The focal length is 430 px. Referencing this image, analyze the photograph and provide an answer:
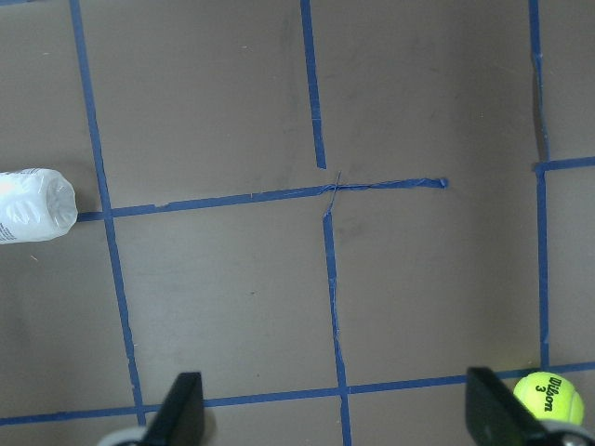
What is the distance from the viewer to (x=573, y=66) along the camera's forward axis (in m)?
0.458

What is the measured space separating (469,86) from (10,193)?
0.477 metres

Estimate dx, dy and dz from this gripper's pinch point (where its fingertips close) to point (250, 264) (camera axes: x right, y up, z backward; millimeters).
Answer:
(-68, 10, -334)

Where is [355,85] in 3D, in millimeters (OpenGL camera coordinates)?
(60, 148, -464)

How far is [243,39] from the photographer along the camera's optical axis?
1.506ft

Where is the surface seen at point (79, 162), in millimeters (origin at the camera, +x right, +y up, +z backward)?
(-244, 68, -479)

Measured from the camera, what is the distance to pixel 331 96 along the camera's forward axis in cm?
46.6

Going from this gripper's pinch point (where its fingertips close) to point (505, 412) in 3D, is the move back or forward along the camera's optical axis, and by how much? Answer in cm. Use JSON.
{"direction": "back", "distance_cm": 4.4}

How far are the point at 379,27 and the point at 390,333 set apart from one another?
0.339m

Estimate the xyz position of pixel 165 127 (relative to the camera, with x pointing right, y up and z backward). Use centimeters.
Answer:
(-14.6, 10.4, -47.3)

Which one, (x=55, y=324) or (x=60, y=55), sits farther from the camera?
(x=55, y=324)

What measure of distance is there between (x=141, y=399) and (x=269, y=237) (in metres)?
0.252

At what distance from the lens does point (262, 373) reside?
51.2 centimetres

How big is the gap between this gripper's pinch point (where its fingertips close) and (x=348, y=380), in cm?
37.8

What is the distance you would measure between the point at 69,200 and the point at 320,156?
27.5 cm

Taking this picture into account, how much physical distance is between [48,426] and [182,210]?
32.1cm

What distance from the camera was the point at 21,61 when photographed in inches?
18.26

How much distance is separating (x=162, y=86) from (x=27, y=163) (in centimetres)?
17.5

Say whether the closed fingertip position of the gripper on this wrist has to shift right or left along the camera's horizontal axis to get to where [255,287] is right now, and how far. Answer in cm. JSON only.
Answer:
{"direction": "left", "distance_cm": 6.3}

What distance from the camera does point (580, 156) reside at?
0.472m

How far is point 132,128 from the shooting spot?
18.63 inches

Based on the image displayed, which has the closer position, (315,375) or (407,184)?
(407,184)

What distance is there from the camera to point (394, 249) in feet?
1.606

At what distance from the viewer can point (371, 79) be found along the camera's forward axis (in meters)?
0.463

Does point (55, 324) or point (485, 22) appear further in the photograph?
point (55, 324)
